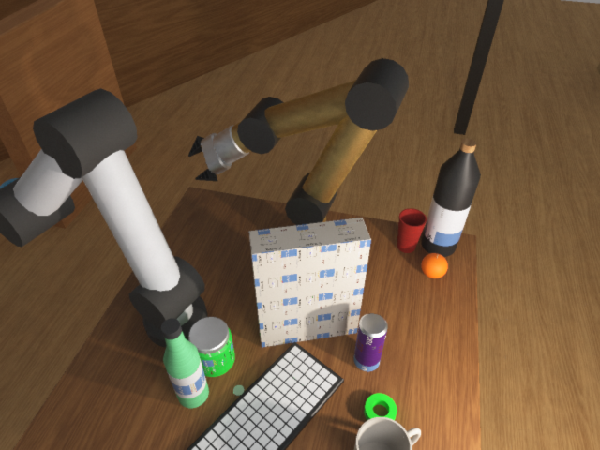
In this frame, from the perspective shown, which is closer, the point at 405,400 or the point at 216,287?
the point at 405,400

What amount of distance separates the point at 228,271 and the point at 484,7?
4182 mm

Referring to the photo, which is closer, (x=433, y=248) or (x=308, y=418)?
(x=308, y=418)

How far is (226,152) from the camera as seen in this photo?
41.44 inches

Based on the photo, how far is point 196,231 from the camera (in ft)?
4.041

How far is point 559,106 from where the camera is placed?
2.982 metres

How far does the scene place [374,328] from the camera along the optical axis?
858 mm

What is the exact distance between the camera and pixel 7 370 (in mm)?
1658

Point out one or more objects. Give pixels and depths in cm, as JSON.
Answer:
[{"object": "bottle", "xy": [184, 366], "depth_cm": 78.9}, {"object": "box", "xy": [309, 279], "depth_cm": 85.2}]

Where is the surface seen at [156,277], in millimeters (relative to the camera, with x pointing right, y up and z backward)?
(-272, -100, -879)

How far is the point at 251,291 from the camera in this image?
1.088m

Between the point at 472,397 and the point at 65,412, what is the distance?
0.780 metres

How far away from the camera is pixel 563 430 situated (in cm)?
150.7

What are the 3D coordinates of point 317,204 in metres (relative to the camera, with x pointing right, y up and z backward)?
(0.037, 0.043, -0.991)

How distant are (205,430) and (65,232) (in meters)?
1.643

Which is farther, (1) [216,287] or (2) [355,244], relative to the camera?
(1) [216,287]

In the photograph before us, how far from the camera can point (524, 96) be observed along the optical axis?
3078 mm

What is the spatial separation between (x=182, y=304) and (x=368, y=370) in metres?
0.396
